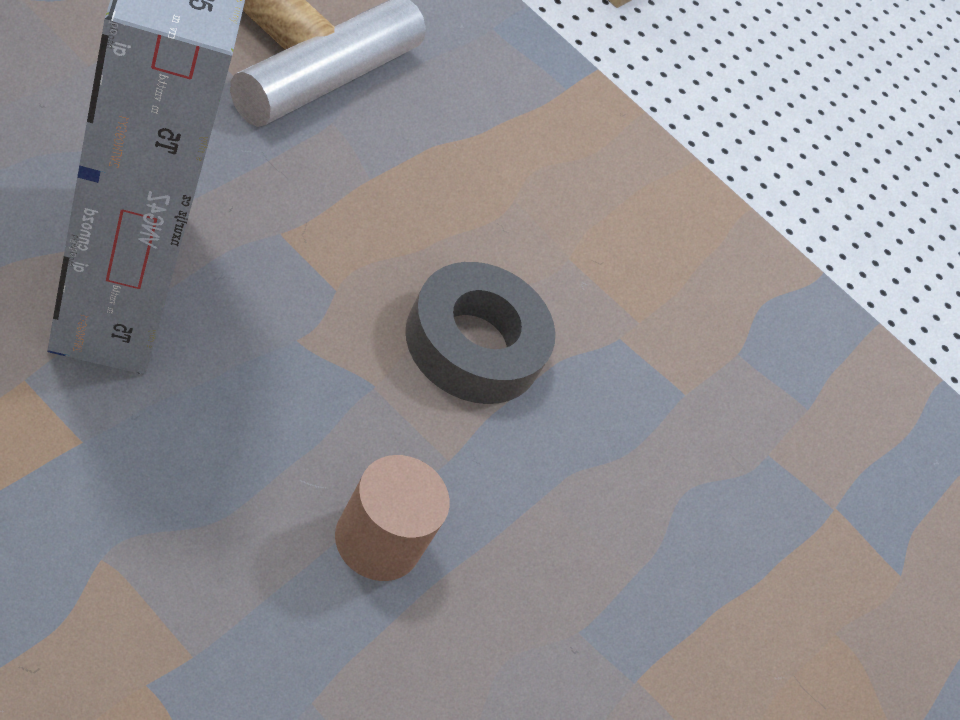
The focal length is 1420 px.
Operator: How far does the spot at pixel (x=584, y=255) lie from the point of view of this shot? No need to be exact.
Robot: 70 centimeters
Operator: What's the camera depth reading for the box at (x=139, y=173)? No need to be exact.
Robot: 48 centimeters
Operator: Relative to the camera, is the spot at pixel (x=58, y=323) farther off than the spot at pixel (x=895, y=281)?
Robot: no
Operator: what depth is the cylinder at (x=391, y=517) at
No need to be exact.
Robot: 53 centimeters
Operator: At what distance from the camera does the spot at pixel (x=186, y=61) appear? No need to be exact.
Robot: 44 centimeters
